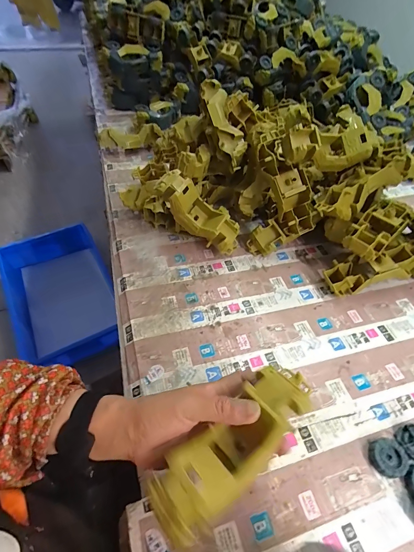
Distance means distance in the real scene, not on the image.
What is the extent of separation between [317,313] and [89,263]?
52.64 inches

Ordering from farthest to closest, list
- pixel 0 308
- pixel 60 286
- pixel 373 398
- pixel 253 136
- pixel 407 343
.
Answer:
1. pixel 60 286
2. pixel 0 308
3. pixel 253 136
4. pixel 407 343
5. pixel 373 398

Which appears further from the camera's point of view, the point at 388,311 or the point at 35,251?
the point at 35,251

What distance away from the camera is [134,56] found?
35.73 inches

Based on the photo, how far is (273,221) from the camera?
21.15 inches

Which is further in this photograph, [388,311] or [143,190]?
[143,190]

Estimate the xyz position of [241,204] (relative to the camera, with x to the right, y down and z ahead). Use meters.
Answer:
(0.067, -0.137, 0.569)

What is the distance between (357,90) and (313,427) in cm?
82.7

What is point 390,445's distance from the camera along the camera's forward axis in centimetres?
34.6

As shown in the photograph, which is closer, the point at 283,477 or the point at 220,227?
the point at 283,477

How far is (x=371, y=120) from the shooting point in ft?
2.515

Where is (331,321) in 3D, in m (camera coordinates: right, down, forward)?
(0.196, 0.072, 0.469)

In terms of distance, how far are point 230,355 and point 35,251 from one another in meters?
1.392

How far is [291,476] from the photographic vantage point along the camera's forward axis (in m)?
0.333

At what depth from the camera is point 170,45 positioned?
0.971m

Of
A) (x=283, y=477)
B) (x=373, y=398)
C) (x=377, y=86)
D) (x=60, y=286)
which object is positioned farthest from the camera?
(x=60, y=286)

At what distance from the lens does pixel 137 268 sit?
531 millimetres

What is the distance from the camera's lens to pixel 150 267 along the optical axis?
0.534 meters

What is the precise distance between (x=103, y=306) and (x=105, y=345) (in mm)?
471

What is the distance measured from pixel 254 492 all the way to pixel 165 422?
146 mm

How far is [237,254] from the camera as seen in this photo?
0.560 m

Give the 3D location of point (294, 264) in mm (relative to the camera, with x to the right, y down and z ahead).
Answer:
(162, -22, 552)

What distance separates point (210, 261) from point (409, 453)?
38.7 centimetres
